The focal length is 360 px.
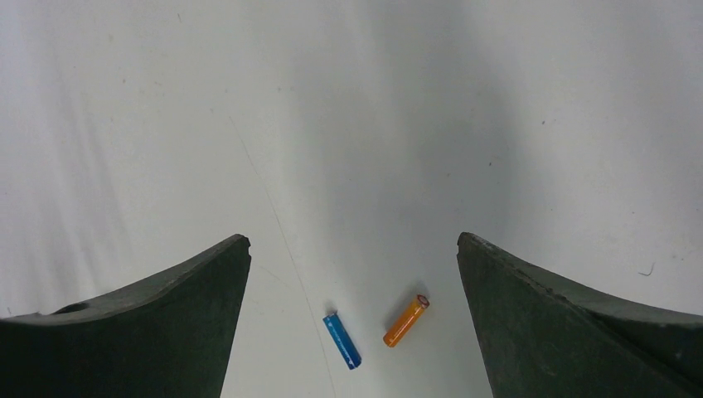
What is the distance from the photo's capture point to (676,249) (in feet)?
0.577

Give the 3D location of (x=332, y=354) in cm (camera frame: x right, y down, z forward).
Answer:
(-1.8, 12.1, 27.9)

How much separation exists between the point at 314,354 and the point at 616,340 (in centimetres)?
26.0

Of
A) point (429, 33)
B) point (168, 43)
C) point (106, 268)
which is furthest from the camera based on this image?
point (106, 268)

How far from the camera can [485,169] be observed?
21.6 centimetres

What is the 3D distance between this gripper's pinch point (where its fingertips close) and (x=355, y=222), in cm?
11.1

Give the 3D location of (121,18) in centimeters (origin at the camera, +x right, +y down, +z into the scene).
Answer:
(-24.6, -19.2, 37.3)

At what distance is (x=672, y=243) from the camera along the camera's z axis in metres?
0.176

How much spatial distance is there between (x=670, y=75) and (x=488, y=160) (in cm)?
9.2

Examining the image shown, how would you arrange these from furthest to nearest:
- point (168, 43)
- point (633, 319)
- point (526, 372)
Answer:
point (168, 43)
point (526, 372)
point (633, 319)

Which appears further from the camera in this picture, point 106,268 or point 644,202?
point 106,268

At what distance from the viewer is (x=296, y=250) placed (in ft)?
0.942

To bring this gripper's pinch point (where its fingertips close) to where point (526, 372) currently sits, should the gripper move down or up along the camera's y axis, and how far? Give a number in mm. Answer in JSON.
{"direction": "down", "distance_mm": 28}

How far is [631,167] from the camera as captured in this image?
0.182 meters

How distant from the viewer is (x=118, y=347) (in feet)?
0.222

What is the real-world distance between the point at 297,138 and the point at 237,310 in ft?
0.556

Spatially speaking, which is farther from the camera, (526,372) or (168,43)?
(168,43)

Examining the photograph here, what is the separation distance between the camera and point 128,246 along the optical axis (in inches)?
15.63

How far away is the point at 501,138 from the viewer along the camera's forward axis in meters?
0.210

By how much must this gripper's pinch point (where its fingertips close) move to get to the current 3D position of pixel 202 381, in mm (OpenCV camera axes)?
(-44, 36, -46)

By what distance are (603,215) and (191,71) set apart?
1.122ft

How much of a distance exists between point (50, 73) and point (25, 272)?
298 mm

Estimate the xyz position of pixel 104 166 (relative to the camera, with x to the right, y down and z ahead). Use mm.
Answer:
(-290, -40, 409)

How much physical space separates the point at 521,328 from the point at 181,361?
89mm

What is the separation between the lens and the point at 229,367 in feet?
1.099

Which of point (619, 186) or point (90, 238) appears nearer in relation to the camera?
point (619, 186)

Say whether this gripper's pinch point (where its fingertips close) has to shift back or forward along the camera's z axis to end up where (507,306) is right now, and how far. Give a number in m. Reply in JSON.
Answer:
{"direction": "back", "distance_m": 0.047}
